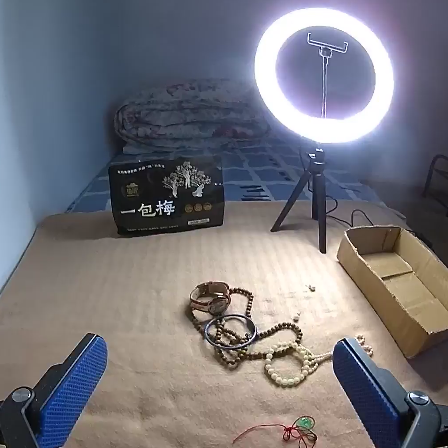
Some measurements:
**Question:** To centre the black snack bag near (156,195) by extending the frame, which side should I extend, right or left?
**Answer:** Left.

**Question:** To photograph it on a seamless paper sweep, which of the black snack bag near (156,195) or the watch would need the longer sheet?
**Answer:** The black snack bag.

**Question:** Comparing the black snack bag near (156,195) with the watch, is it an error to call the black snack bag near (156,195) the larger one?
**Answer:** No.

